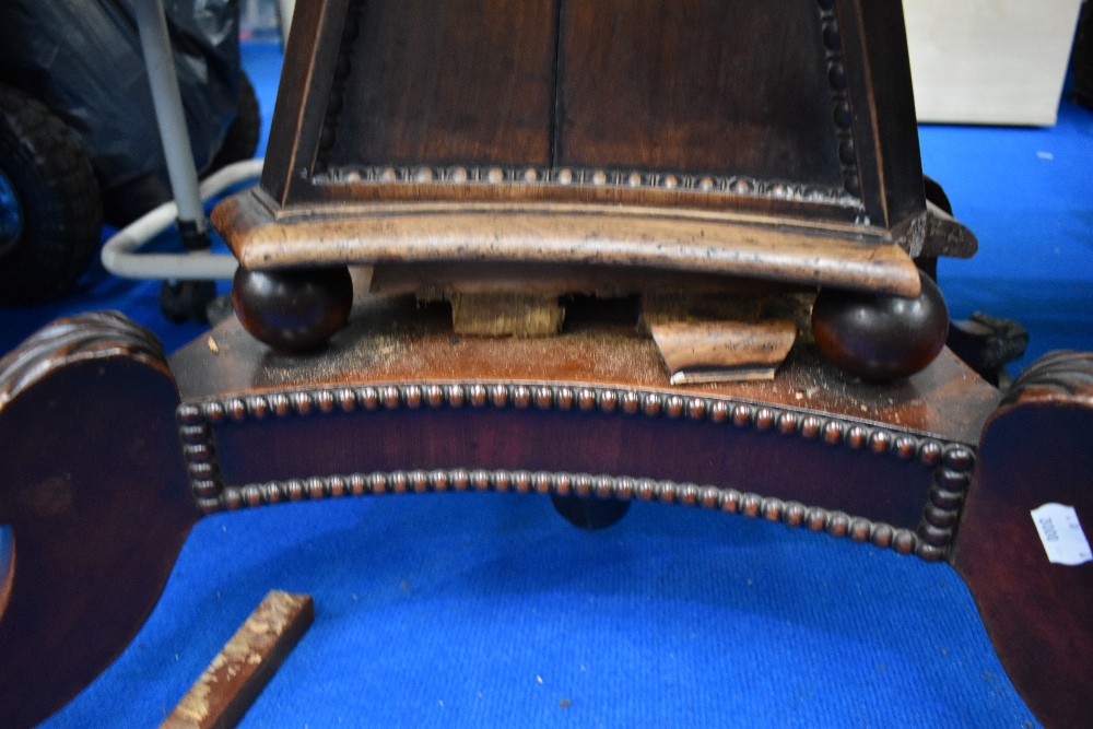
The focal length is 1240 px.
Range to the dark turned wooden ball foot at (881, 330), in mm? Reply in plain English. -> The range from the camera to the dark turned wooden ball foot at (881, 330) is 619 mm.
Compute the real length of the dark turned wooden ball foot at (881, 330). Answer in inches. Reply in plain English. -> Tip to tip, the dark turned wooden ball foot at (881, 330) measures about 2.7 in.
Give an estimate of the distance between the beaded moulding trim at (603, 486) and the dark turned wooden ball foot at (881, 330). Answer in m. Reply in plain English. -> The beaded moulding trim at (603, 486) and the dark turned wooden ball foot at (881, 330) sit about 0.168 m from each other.
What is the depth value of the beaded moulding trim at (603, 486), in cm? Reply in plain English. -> The estimated depth of the beaded moulding trim at (603, 486) from the camera is 67.0 cm.
